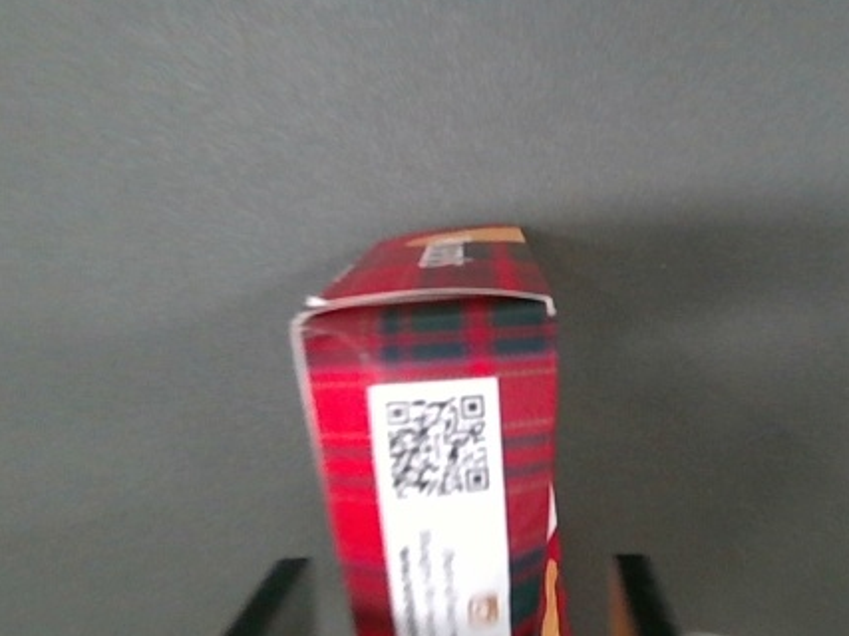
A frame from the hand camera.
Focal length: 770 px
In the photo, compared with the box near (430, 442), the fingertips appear lower.
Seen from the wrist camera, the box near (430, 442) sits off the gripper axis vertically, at 4.3 cm up.
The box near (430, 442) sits 11.5 cm from the camera.
